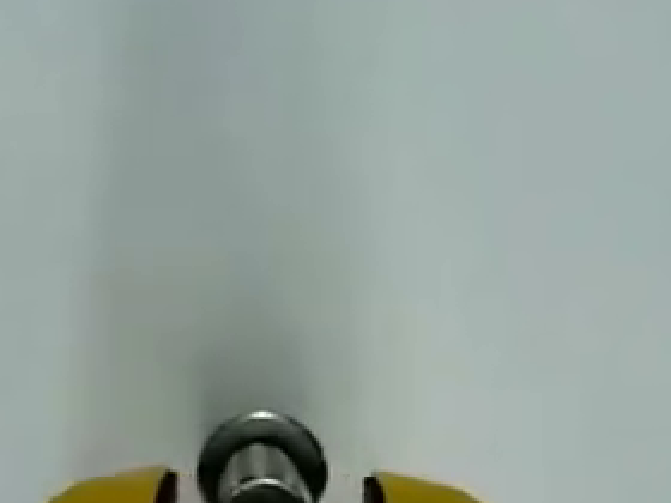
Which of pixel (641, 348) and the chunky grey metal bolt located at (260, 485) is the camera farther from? pixel (641, 348)
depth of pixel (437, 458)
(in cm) 15.5 centimeters
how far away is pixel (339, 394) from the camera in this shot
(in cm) 15.5 centimeters
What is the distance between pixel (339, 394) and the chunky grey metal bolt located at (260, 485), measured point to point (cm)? 7.3 centimeters
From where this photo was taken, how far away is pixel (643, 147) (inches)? 8.1 inches
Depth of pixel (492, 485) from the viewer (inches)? 6.1 inches
